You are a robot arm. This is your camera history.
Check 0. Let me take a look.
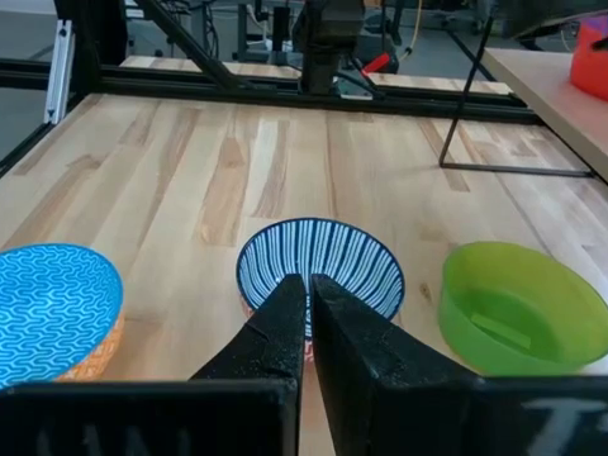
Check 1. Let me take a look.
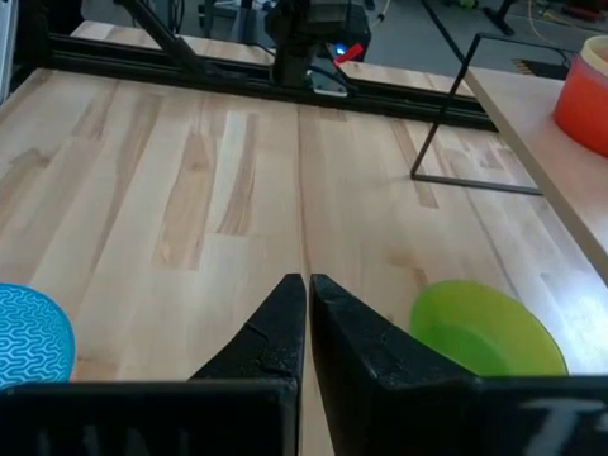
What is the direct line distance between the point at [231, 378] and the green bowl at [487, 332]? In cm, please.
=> 35.2 centimeters
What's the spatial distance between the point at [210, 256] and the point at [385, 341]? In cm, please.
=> 32.1 centimeters
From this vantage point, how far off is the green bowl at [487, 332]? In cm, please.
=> 36.0 centimeters
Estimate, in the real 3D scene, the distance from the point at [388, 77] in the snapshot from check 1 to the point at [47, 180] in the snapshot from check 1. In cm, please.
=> 55.9 centimeters
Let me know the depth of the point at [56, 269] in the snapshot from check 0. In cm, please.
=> 28.9 centimeters
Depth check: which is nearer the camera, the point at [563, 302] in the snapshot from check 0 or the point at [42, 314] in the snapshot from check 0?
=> the point at [42, 314] in the snapshot from check 0
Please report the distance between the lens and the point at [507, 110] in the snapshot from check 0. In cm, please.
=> 67.2 centimeters
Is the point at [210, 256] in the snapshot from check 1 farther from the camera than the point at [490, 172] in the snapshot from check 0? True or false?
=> false
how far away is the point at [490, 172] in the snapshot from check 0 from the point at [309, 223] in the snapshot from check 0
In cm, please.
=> 31.7 centimeters
